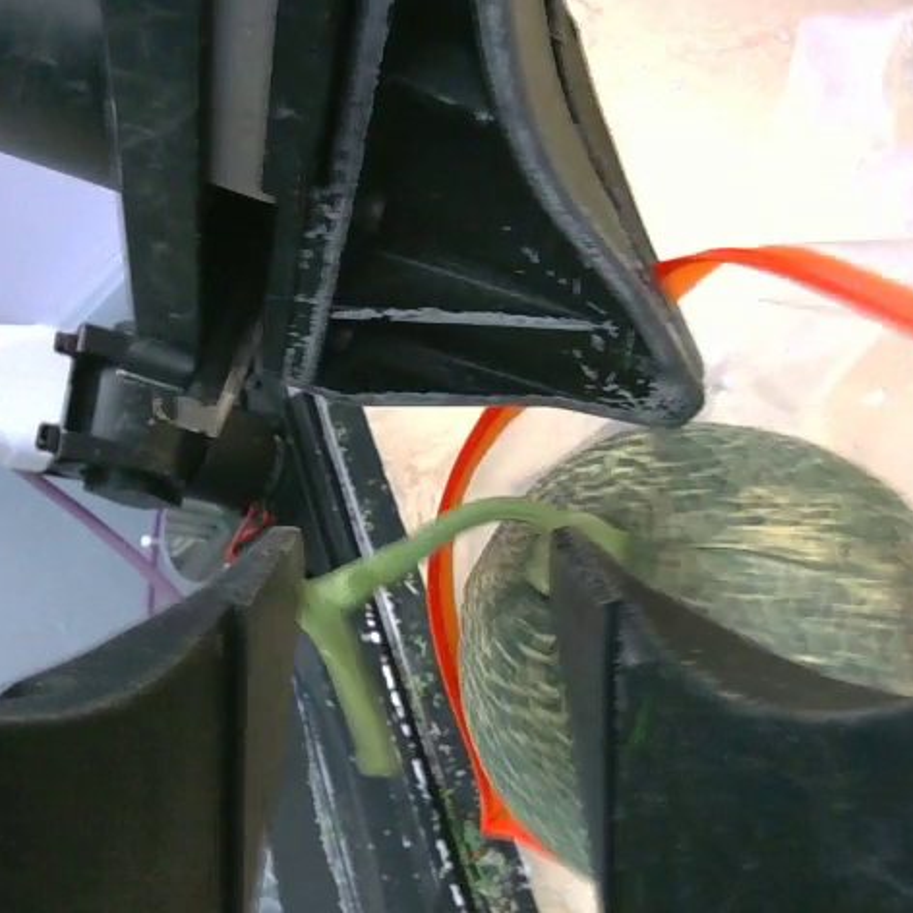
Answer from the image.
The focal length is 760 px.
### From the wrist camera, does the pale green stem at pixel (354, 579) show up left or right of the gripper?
Left, judging by the image.

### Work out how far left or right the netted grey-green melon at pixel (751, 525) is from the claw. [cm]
Around 6.3cm to the right.

